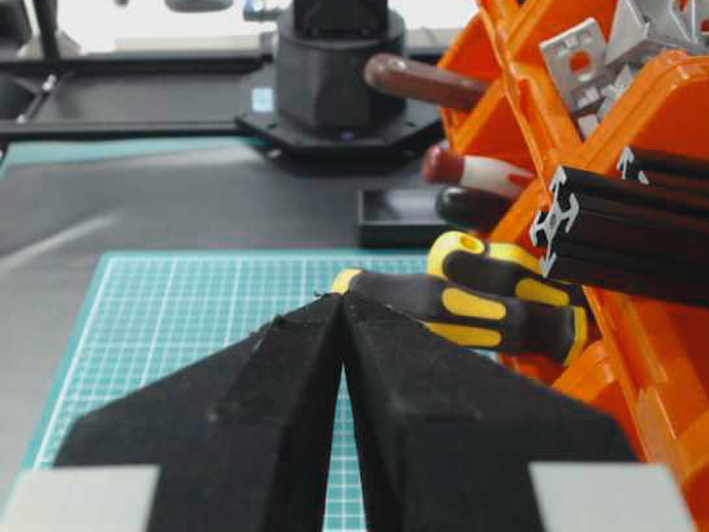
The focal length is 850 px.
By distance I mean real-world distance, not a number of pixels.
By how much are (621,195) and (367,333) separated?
0.105 m

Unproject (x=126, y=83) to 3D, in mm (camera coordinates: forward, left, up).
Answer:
(892, 241, 193)

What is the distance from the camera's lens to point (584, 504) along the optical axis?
6.7 centimetres

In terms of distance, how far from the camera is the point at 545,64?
313 millimetres

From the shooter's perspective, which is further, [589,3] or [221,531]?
[589,3]

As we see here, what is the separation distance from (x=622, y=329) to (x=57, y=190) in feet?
1.877

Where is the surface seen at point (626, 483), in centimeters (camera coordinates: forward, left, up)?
(6.8, -2.2, -1.7)

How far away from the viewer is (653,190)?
0.200m

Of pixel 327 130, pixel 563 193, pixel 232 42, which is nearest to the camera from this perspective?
pixel 563 193

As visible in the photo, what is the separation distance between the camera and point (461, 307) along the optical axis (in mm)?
305

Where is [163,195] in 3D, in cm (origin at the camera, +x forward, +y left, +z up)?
(68.1, 15.5, 5.7)

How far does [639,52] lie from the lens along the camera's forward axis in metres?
0.268

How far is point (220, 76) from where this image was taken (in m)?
0.908

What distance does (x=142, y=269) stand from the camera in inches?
23.59

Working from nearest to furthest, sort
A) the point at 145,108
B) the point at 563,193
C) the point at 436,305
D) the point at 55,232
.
the point at 563,193 < the point at 436,305 < the point at 55,232 < the point at 145,108

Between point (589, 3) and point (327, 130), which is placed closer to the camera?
point (589, 3)

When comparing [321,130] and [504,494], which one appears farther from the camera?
[321,130]

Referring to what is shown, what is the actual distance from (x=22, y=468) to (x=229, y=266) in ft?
0.672

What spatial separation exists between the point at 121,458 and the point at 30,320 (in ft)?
1.711

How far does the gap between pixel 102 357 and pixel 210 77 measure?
0.459 meters

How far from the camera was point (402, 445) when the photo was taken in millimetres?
86

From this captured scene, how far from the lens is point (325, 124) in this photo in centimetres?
71.6

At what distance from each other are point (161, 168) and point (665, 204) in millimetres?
572
